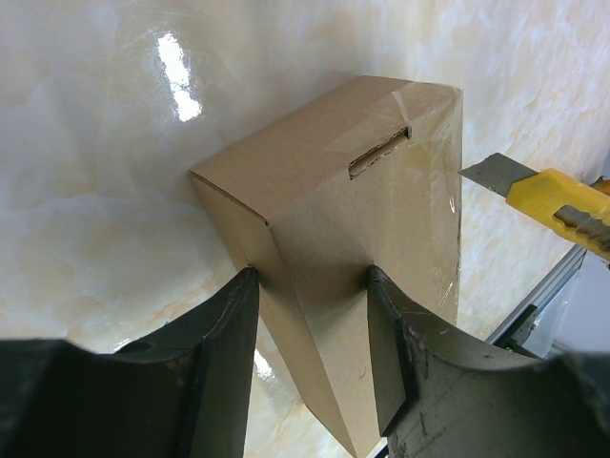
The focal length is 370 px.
Seen from the wrist camera, if a straight sideways move brings the gripper against the yellow knife at pixel (x=558, y=202), which side of the yellow knife at pixel (x=558, y=202), left or right, gets touched?
Answer:
Left.
Suppose two grippers wait at opposite side edges of the image. Which one, right or left, has the longer reach to the yellow knife at pixel (x=558, y=202)?
Answer:
Left.
